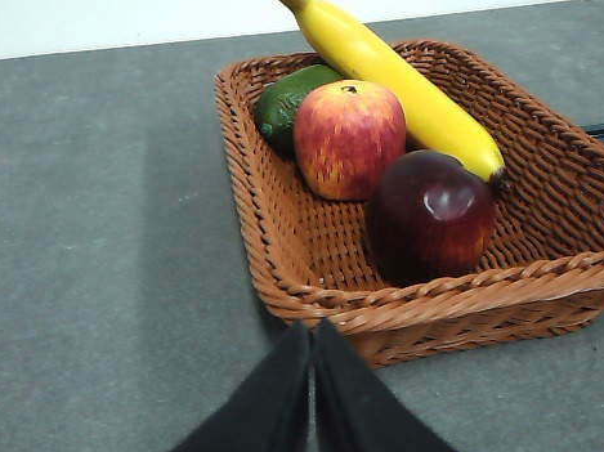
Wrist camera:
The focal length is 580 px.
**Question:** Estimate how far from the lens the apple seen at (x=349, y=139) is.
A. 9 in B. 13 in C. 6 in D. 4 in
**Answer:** B

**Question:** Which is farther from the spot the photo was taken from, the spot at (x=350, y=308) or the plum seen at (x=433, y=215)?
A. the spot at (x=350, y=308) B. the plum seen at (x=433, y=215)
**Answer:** B

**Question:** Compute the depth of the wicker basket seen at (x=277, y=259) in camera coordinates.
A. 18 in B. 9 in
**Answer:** B

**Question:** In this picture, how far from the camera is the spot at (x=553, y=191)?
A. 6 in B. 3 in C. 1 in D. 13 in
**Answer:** D

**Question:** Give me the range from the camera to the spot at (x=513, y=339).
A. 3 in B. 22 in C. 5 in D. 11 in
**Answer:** D

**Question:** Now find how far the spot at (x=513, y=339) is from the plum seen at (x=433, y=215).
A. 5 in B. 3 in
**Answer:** B

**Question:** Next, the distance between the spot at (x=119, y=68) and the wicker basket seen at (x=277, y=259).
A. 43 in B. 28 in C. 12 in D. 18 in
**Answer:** D

